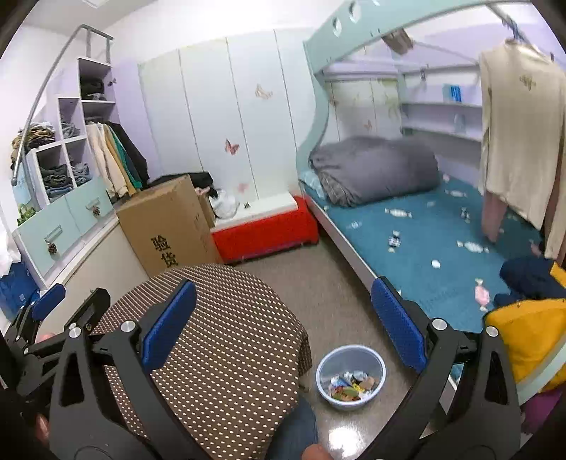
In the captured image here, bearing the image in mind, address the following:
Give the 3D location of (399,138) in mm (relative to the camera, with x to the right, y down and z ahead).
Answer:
(870, -601, 1399)

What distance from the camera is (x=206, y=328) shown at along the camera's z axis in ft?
1.253

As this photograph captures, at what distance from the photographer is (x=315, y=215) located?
1635mm

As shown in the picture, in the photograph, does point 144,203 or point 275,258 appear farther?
point 275,258

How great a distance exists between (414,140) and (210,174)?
163.1cm

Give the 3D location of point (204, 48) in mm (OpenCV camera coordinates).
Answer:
(-635, -1362, 1270)

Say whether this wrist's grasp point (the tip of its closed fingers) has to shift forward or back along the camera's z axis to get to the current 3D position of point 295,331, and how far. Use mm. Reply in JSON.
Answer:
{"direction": "forward", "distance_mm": 224}

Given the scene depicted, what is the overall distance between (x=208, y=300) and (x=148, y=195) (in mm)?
929

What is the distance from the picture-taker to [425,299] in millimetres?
592

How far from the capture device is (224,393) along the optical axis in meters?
0.251

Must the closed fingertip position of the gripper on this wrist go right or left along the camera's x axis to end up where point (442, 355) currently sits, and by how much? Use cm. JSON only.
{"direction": "right", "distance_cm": 5.2}

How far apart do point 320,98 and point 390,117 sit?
72.3cm

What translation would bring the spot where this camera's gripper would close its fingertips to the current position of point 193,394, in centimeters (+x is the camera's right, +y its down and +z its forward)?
(-14.9, 25.2, 11.8)

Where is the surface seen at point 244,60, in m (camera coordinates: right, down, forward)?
(-0.311, -1.253, 1.380)

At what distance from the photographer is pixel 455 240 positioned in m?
0.793

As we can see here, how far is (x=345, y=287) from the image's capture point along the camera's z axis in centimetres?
129.7

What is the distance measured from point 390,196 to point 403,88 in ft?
3.981

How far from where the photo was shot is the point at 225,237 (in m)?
1.558

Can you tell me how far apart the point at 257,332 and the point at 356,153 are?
1.403 metres

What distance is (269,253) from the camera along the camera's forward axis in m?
1.798

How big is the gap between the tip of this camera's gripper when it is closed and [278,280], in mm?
1426

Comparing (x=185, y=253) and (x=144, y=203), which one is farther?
(x=185, y=253)

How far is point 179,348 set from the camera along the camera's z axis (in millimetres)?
339

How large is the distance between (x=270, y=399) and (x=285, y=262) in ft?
4.640

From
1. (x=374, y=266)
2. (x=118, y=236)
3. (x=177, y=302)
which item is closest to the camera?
(x=177, y=302)

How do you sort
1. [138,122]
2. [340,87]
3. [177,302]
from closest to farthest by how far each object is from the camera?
[177,302], [138,122], [340,87]
